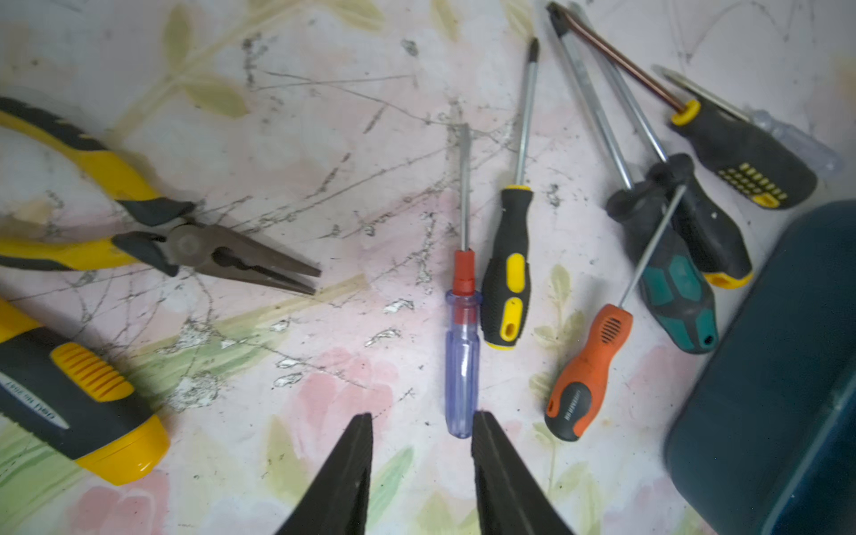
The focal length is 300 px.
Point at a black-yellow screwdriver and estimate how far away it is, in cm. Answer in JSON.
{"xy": [506, 286], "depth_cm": 15.9}
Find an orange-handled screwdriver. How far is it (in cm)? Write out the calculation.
Pixel: (578, 393)
Opposite edges: (557, 436), (683, 184)
Size in the image = √((683 - 557)² + (436 - 184)²) = 282 px
Physical size ≈ 15.9 cm
Depth = focal length · physical size / size in the image = 300 · 15.9 / 282 = 16.9 cm
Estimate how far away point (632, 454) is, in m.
0.220
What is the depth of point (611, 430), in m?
0.213
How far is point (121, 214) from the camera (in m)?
0.146
